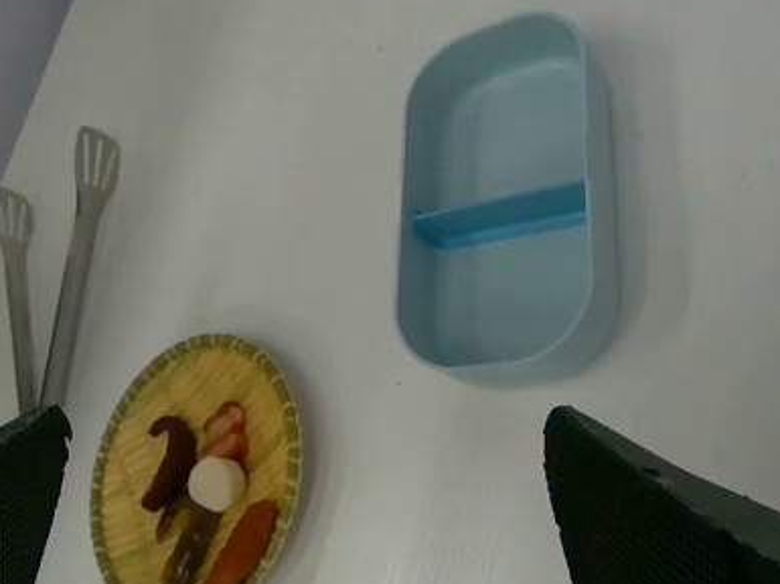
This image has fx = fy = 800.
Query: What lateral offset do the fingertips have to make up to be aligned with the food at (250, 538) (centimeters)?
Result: Roughly 3.4cm left for the food at (250, 538).
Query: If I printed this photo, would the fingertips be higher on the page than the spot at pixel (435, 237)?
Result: No.
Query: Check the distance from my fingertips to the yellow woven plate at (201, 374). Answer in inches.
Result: Around 14.8in to the yellow woven plate at (201, 374).
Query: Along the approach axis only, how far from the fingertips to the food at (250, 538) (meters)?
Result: 0.102m in the pointing direction.
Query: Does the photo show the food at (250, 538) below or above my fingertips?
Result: In the photo, the food at (250, 538) is below the fingertips.
